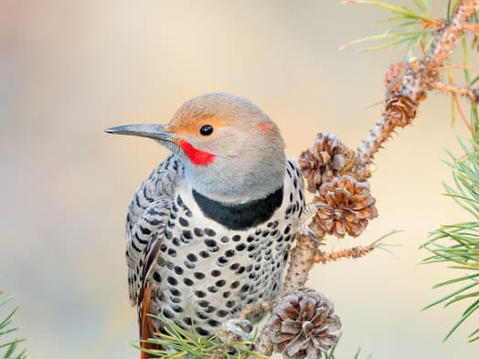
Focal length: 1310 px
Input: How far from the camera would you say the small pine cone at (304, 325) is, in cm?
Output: Approx. 63.1 cm.
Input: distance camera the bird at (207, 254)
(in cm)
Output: Approx. 86.4 cm.
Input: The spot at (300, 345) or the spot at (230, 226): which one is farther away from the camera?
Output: The spot at (230, 226).
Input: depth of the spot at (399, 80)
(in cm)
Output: Approx. 66.9 cm.
